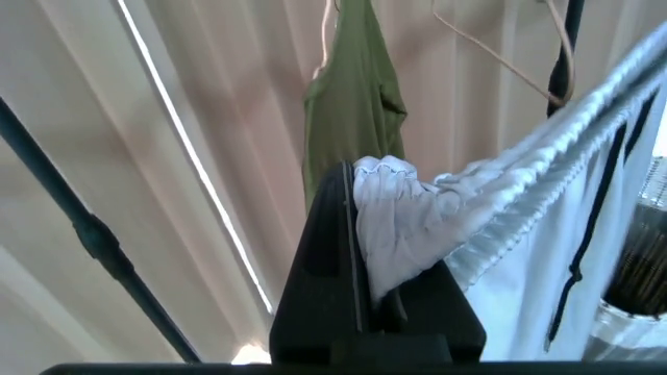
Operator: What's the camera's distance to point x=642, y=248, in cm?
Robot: Around 88.5 cm.
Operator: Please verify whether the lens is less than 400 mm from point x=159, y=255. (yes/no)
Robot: no
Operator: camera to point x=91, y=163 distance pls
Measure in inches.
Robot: About 22.9 in from the camera.
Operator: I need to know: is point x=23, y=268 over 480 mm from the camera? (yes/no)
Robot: yes
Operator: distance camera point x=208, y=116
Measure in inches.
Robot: Roughly 23.5 in.
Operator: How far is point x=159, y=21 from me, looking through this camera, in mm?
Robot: 505 mm, roughly.
